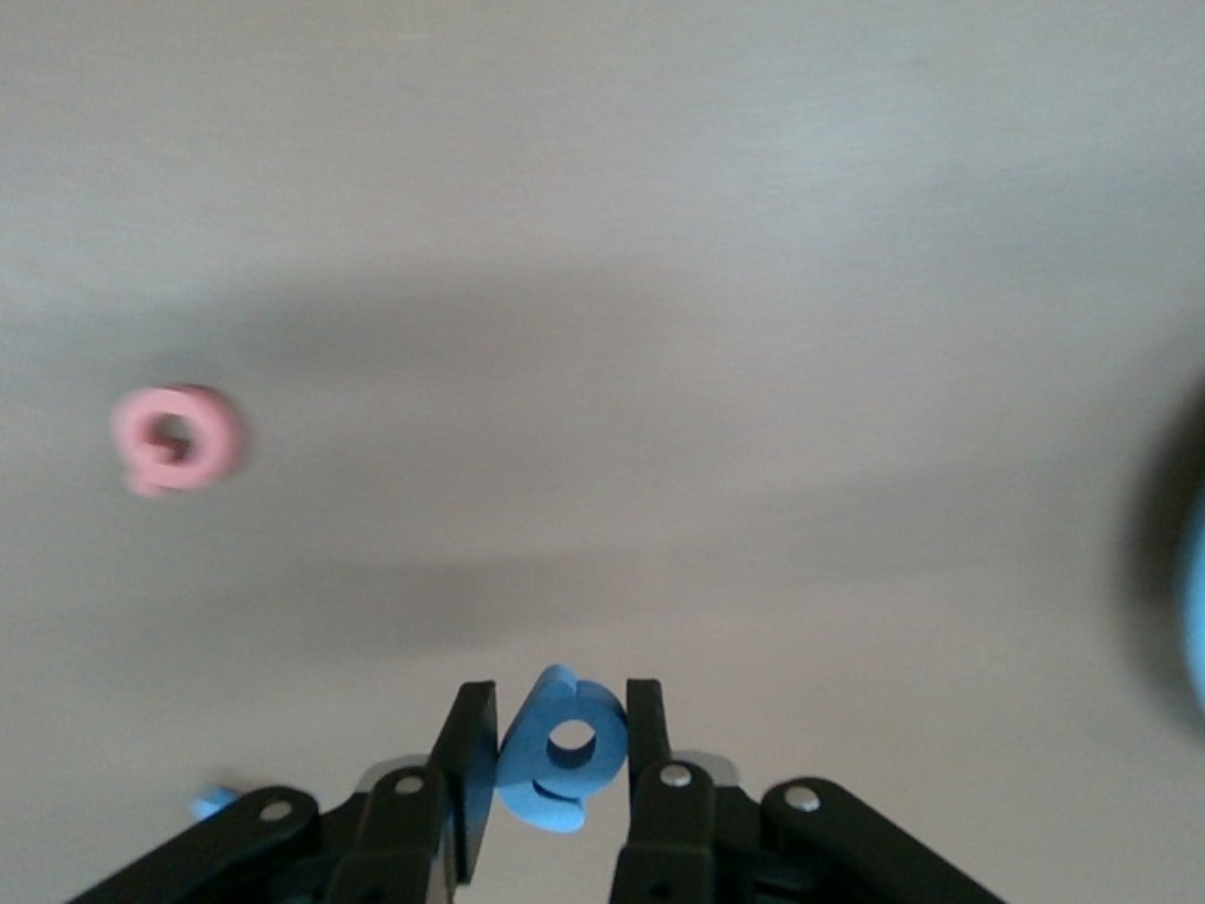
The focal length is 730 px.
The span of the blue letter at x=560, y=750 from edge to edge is 24 mm.
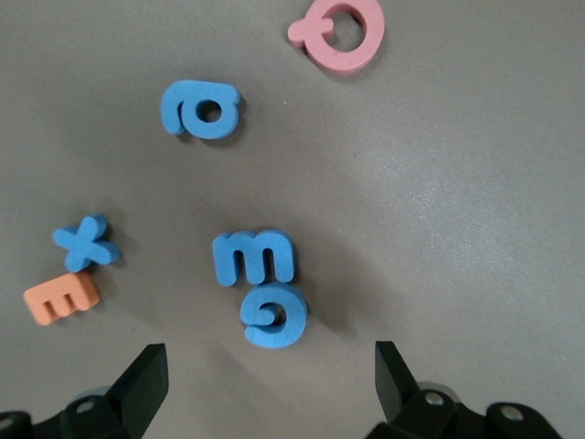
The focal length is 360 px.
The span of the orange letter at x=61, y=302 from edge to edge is 20 mm.
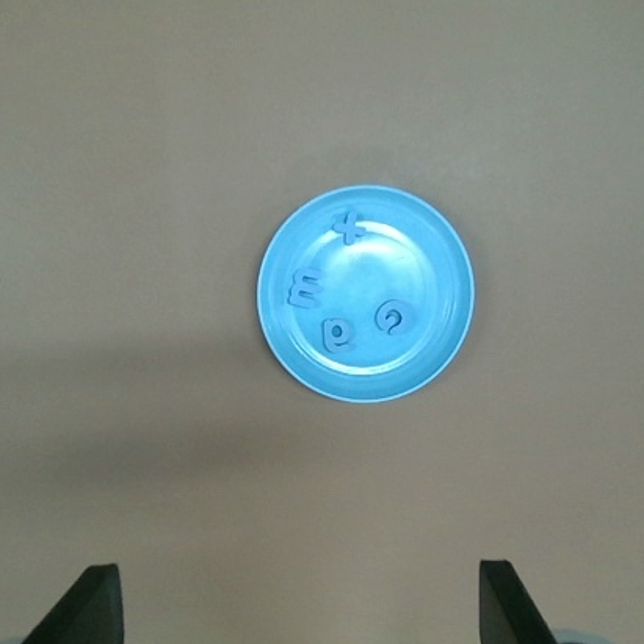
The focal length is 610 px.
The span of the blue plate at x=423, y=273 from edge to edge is 197 mm.
